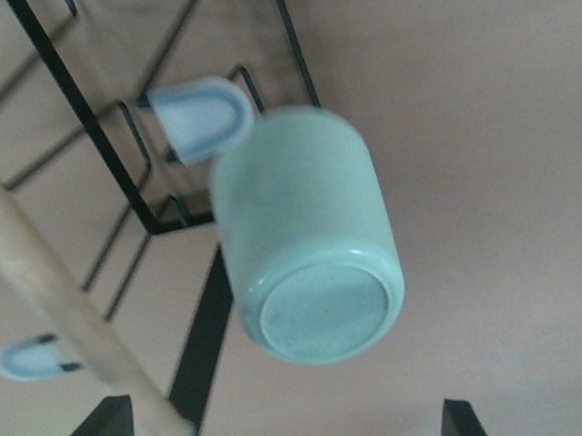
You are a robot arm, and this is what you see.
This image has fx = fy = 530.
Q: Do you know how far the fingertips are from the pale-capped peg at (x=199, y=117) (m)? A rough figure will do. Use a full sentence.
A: Measured from the fingertips, the pale-capped peg at (x=199, y=117) is 0.09 meters away.
